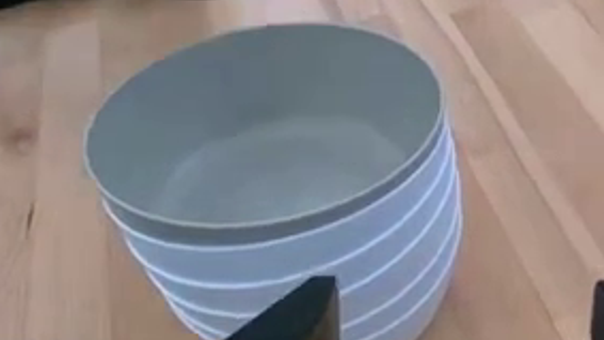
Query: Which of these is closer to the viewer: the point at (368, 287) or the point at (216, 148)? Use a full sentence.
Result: In the depth comparison of the point at (368, 287) and the point at (216, 148), the closer one is the point at (368, 287).
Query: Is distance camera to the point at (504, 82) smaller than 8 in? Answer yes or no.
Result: no
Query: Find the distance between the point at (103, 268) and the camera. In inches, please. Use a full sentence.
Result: Relative to the camera, the point at (103, 268) sits at a depth of 18 in.
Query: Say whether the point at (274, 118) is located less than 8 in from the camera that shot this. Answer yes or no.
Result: no
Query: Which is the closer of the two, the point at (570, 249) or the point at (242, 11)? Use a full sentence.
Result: The point at (570, 249) and the point at (242, 11) differ in depth, and the closer of them is the point at (570, 249).
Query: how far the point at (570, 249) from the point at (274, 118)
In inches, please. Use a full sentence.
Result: Between the point at (570, 249) and the point at (274, 118), the distance is 7 in.
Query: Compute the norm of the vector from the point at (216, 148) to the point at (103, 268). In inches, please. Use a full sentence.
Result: The segment joining the point at (216, 148) and the point at (103, 268) has a length of 5 in.
